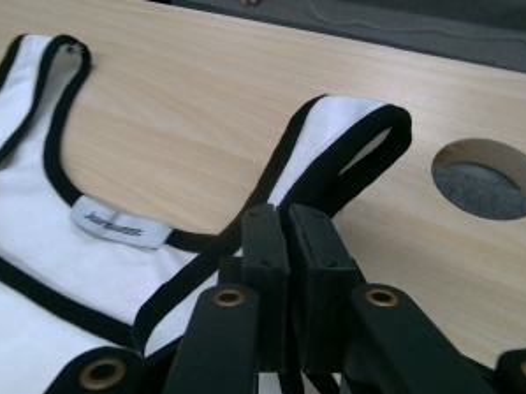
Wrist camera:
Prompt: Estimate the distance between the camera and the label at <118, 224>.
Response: It's about 18.7 centimeters away.

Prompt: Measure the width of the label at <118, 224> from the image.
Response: 1.5 centimeters or so.

